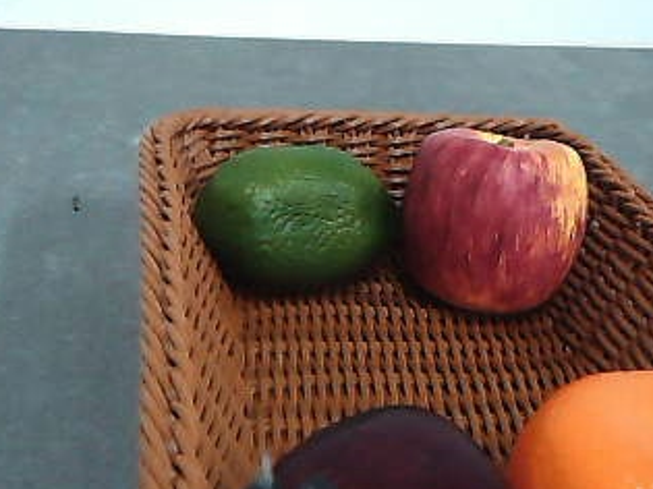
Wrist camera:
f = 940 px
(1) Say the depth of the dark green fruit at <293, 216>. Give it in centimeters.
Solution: roughly 35.5 centimeters
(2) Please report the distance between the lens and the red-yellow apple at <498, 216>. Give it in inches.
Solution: roughly 13.7 inches
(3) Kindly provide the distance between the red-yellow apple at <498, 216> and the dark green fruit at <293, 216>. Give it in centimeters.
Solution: roughly 7.6 centimeters
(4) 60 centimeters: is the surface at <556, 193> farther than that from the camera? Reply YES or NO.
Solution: NO
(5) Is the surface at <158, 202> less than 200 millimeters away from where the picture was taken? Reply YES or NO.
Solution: NO
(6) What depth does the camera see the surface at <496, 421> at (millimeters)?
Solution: roughly 327 millimeters
